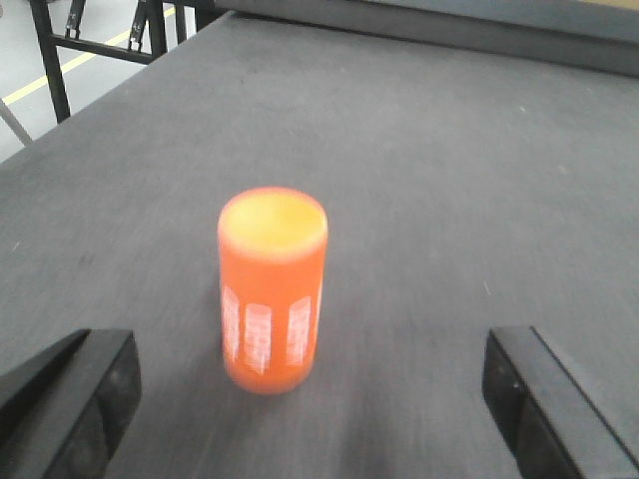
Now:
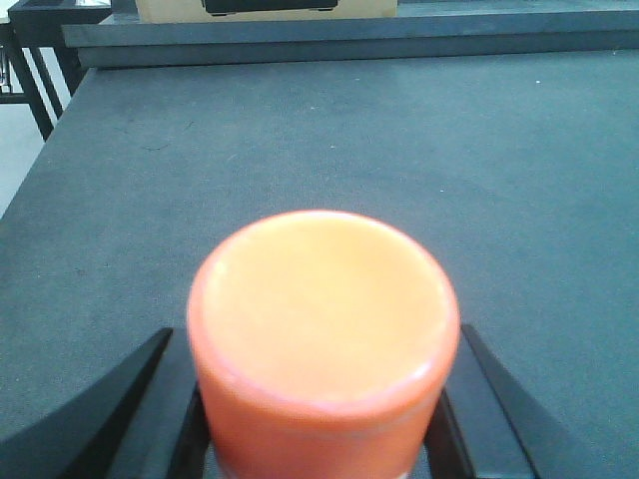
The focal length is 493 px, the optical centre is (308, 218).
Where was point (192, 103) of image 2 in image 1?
[341, 69]
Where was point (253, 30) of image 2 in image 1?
out of view
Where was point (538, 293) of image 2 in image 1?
out of view
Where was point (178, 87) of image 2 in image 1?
[326, 50]
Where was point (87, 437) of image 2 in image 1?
on the gripper
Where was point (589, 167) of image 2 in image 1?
out of view
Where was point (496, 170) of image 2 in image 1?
out of view
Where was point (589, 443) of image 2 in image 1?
out of view
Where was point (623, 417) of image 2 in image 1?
out of view
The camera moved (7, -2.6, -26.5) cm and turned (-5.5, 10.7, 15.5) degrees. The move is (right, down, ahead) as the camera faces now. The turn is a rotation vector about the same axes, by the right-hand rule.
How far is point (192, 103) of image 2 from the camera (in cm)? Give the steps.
In image 1: (341, 69)
Lens distortion: small
Corrected for the turn = (341, 69) rotated by (5.5, -10.7, -15.5) degrees = (199, 23)
Disparity in y = 23 - 103 = -80 px
Pixels from centre = 23 - 218 = -195 px
Depth = (focal length * move down - pixels from centre * move ahead) / disparity = (493 * (-2.6) - (-195) * (-26.5)) / (-80) = (-1281.8 - 5167.5) / (-80) = -6449.3 / (-80) = 80.6 cm
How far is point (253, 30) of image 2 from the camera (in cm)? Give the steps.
In image 1: out of view, so can't triangulate
Depth: about 84.0 cm
